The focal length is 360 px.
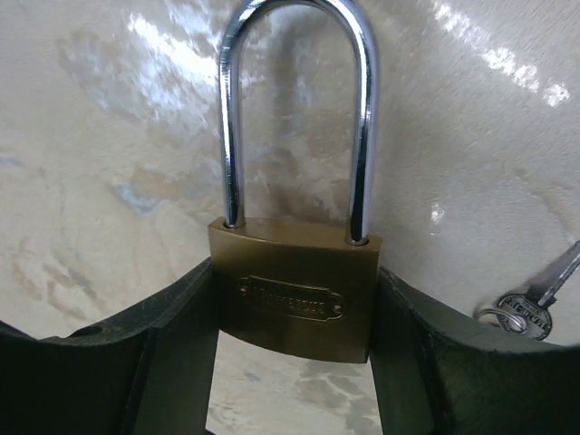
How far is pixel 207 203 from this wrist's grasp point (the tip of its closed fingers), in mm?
45

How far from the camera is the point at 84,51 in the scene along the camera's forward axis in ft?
0.428

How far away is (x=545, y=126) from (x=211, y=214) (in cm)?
12.6

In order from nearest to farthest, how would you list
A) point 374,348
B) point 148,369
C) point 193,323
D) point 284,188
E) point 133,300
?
point 148,369 < point 193,323 < point 374,348 < point 284,188 < point 133,300

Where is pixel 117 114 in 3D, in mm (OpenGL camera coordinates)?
(-71, 43, -140)

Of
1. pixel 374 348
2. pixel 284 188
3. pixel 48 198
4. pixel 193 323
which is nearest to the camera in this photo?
pixel 193 323

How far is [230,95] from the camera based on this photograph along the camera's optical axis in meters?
0.104

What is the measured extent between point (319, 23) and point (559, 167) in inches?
3.62

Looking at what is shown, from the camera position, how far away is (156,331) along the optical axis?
0.246 ft

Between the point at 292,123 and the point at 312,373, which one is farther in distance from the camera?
the point at 312,373

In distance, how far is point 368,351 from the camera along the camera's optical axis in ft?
0.396

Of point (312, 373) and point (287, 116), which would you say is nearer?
point (287, 116)

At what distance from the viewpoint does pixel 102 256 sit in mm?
178

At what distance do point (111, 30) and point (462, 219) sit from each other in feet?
0.474

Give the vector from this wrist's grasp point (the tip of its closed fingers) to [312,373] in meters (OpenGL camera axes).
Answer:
(0.009, -0.062, -0.039)

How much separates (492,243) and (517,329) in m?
0.042

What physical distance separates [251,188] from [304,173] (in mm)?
23

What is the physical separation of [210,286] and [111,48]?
0.307 feet

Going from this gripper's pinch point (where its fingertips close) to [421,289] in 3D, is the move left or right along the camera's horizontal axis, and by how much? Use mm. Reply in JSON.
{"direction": "right", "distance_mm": 54}

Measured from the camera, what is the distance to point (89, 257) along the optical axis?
18.1 cm

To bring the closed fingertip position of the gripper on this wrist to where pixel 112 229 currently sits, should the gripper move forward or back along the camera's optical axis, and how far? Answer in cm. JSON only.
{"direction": "forward", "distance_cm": 1.9}

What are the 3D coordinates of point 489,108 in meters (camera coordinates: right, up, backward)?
(0.062, 0.037, -0.113)

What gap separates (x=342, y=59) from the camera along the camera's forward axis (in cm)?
11.5

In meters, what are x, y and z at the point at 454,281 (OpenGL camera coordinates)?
(0.064, -0.024, -0.145)

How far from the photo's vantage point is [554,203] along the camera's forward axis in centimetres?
12.3

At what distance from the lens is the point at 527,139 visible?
0.115 meters

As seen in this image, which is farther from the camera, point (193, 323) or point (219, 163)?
point (219, 163)
